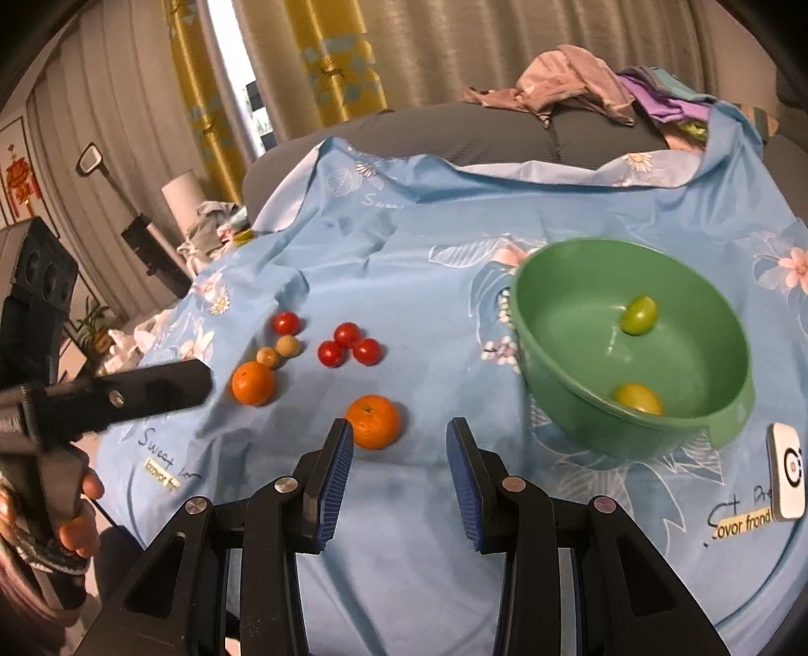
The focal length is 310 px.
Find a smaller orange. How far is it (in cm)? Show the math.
Position in the image: (374, 418)
Edge pixels: (364, 396), (385, 446)
Apparent size = √((385 - 364)² + (446 - 396)²) = 54 px
Actual size ≈ 4.0 cm
Depth = focal length · actual size / apparent size = 310 · 4.0 / 54 = 23.0 cm
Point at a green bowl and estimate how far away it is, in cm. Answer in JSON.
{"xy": [570, 292], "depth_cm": 26.8}
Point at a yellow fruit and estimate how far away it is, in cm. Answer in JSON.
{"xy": [287, 344], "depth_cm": 32.6}
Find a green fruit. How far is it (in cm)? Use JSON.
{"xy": [641, 313], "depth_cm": 22.5}
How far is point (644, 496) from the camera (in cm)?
14.5
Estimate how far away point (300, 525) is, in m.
0.067
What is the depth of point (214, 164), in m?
0.957
